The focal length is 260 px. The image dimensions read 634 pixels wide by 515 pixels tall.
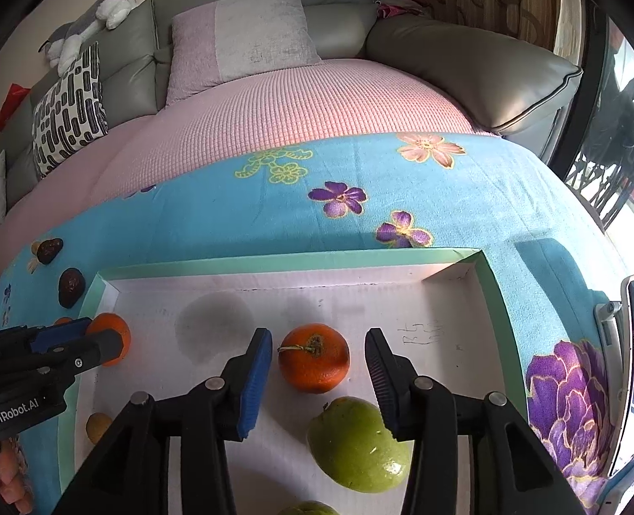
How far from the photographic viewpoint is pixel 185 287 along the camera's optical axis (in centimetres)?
16.9

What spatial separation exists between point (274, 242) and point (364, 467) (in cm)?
15.8

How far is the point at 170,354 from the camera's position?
5.69 inches

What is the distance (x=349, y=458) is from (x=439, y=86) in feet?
1.84

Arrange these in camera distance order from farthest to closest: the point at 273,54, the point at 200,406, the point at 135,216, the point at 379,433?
the point at 273,54 → the point at 135,216 → the point at 379,433 → the point at 200,406

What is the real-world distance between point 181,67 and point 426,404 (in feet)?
2.50

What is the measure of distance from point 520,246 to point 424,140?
166 millimetres

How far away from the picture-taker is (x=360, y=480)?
0.239 feet

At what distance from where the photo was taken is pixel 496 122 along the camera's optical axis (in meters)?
0.29

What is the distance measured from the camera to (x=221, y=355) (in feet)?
0.47

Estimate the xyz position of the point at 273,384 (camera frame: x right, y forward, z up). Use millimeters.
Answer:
(-25, 131, -71)

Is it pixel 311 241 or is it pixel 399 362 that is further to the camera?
pixel 311 241

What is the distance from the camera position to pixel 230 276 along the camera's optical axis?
160 mm

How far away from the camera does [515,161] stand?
0.774ft

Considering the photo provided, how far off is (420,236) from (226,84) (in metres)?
0.57

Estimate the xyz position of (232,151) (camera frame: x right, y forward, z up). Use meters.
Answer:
(-0.113, 0.313, 0.144)

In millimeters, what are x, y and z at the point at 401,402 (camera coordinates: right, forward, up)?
(26, 66, -43)

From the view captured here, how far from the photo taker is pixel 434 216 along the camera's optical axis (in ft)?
0.63

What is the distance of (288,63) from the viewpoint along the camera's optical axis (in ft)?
1.58

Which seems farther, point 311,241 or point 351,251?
point 311,241

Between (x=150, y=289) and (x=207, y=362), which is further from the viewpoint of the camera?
(x=150, y=289)

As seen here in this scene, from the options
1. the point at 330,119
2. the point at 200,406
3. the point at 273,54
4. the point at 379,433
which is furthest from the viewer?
the point at 273,54

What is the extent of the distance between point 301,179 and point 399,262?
0.430 feet
